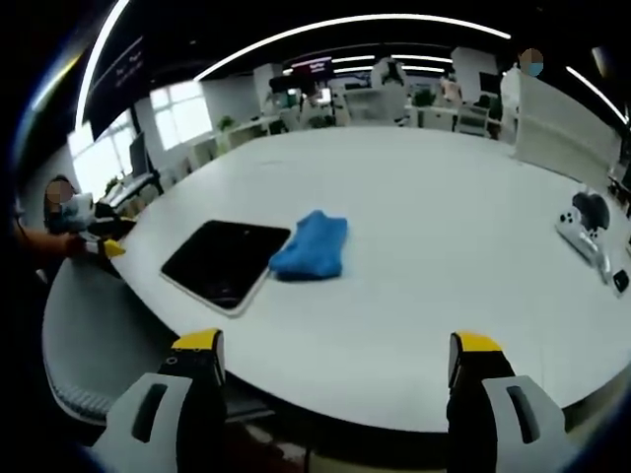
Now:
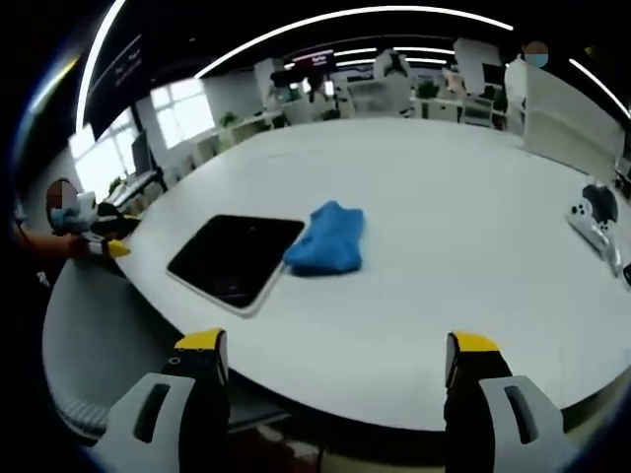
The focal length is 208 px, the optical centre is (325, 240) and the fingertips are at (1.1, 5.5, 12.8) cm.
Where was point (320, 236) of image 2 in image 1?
[306, 244]
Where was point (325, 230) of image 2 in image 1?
[311, 237]
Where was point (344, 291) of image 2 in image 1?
[328, 296]
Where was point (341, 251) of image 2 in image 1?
[323, 258]
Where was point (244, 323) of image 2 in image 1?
[232, 324]
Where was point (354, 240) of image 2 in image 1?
[337, 248]
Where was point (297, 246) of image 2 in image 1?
[282, 253]
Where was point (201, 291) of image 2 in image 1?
[193, 293]
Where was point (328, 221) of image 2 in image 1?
[313, 230]
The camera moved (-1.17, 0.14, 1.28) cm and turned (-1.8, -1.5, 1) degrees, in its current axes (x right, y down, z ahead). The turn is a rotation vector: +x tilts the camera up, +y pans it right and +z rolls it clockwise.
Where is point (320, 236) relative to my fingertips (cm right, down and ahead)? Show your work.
Match in image 1: (306, 244)
Lens distortion: small
Corrected for the turn = (306, 244) rotated by (1.8, 1.5, -1) degrees = (311, 238)
Shift in x = 311 - 320 = -9 px, too small to triangulate
Depth ~ 24.9 cm
Right of the camera = (x - centre x) * depth / focal length = (320 - 325) * 24.9 / 208 = -0.6 cm
Down from the camera = (y - centre y) * depth / focal length = (236 - 240) * 24.9 / 208 = -0.5 cm
From the fingertips = (right, down, depth) - fingertips = (-0.6, -0.5, 24.9) - (1.1, 5.5, 12.8) = (-1.7, -6.0, 12.1) cm
Between the fingers? no
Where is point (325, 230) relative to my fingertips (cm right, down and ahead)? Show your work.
Match in image 1: (311, 237)
Lens distortion: small
Corrected for the turn = (311, 237) rotated by (1.8, 1.5, -1) degrees = (316, 231)
Shift in x = 316 - 325 = -9 px, too small to triangulate
Depth ~ 25.5 cm
Right of the camera = (x - centre x) * depth / focal length = (325 - 325) * 25.5 / 208 = 0.0 cm
Down from the camera = (y - centre y) * depth / focal length = (230 - 240) * 25.5 / 208 = -1.2 cm
From the fingertips = (right, down, depth) - fingertips = (0.0, -1.2, 25.5) - (1.1, 5.5, 12.8) = (-1.1, -6.7, 12.7) cm
Between the fingers? no
